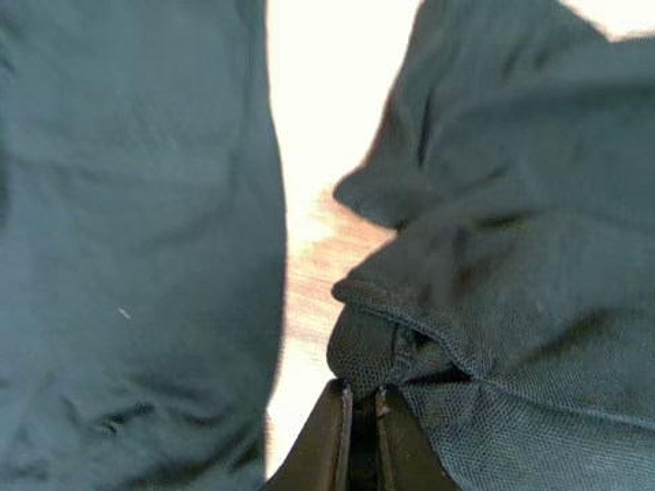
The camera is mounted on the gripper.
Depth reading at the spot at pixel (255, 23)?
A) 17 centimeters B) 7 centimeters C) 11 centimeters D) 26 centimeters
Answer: D
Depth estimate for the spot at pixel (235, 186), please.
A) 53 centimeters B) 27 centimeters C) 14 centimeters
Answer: B
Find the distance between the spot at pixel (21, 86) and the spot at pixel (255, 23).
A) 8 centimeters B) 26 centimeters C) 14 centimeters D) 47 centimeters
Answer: C
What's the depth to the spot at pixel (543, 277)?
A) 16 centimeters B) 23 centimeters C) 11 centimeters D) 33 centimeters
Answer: B
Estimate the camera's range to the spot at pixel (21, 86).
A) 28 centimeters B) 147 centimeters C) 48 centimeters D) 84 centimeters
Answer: A
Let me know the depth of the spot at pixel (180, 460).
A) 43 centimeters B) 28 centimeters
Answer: B
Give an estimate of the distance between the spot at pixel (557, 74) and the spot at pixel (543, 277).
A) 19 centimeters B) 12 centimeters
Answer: B
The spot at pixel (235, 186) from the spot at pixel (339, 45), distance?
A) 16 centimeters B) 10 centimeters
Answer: B
